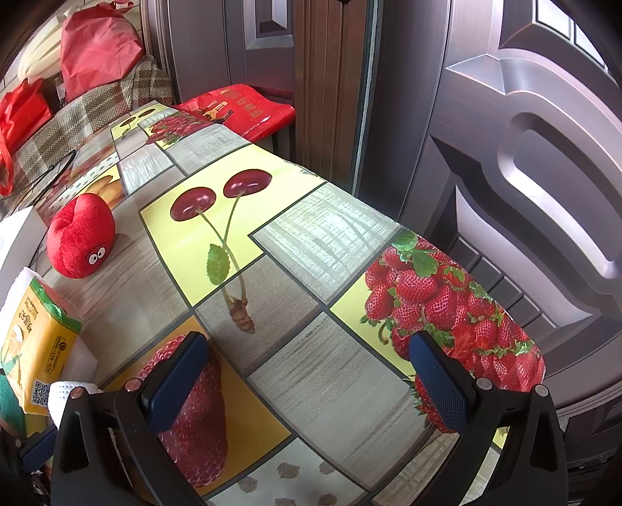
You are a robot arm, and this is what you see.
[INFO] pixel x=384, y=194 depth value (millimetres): 432
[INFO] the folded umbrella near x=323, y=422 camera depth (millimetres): folded umbrella not visible
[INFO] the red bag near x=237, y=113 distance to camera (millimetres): 494
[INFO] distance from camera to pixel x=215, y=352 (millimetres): 105
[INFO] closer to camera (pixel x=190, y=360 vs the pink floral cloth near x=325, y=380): no pink floral cloth in view
